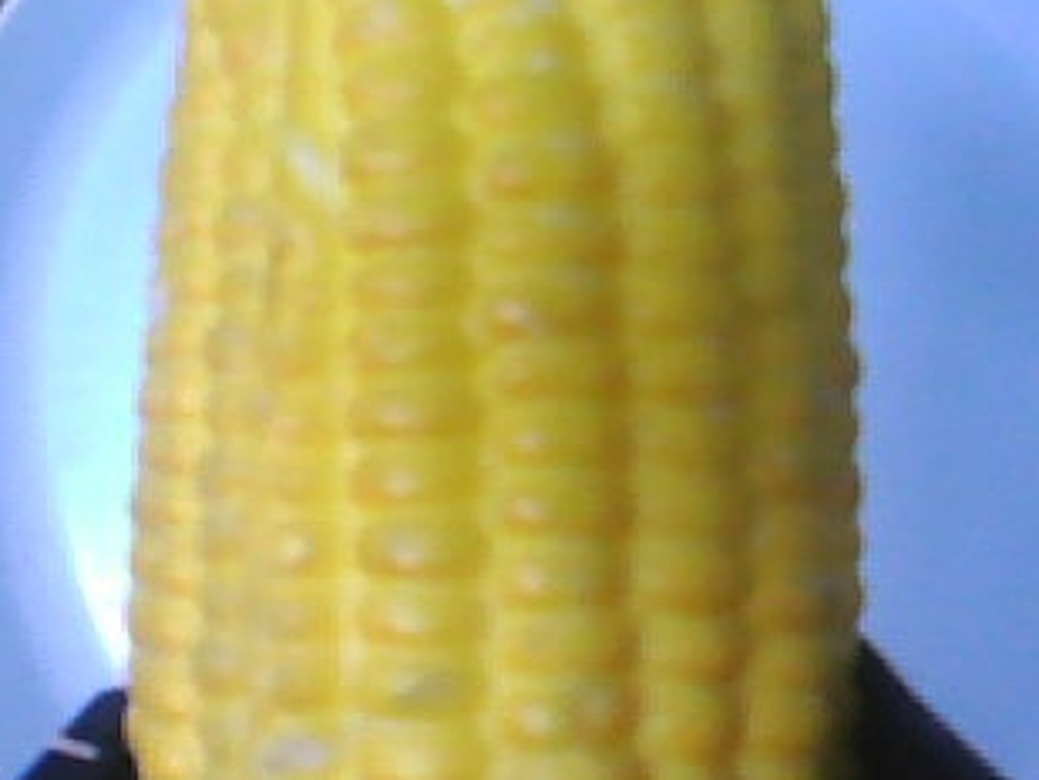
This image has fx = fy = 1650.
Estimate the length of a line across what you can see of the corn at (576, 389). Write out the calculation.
Real size ≈ 4.2 cm
Edges: (146, 389), (855, 389)
Size in the image = 855 - 146 = 709 px
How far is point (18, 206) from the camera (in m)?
0.25
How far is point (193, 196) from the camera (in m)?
0.10
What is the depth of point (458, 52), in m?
0.09
